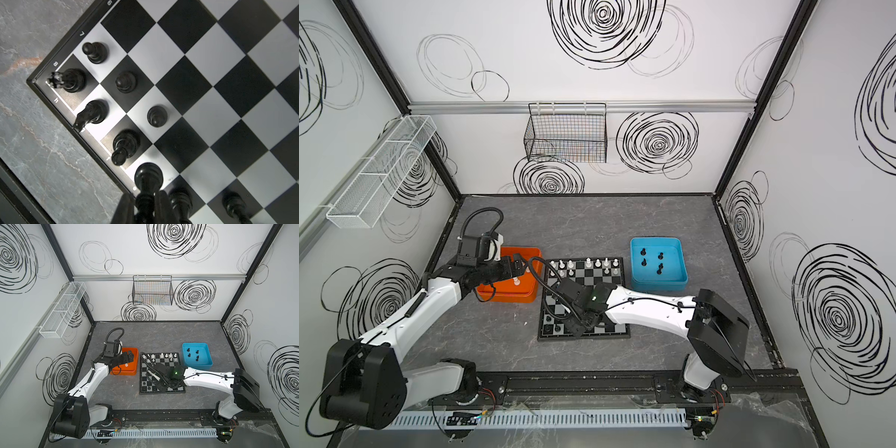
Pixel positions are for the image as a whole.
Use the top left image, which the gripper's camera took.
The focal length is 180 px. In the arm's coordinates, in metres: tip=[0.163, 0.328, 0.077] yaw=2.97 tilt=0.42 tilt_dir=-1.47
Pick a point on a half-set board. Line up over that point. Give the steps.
Half-set board: pixel (278, 79)
Where the gripper would land: (140, 199)
Error right in the picture ≈ 0.097 m
Error up in the picture ≈ 0.061 m
Picture right, in the arm's axes = (cos(yaw), sin(yaw)) = (cos(2.97), sin(2.97)) = (-0.985, 0.171)
Picture up, in the arm's axes = (-sin(yaw), cos(yaw)) = (-0.171, -0.985)
Move = error right · picture right + error up · picture up = 0.097 · (-0.985, 0.171) + 0.061 · (-0.171, -0.985) = (-0.106, -0.043) m
New position = tip + move = (0.163, 0.328) + (-0.106, -0.043) = (0.057, 0.285) m
Distance to move = √((-0.106)² + (-0.043)²) = 0.114 m
Lined up already (within 0.02 m)? 0.114 ≥ 0.02, so no
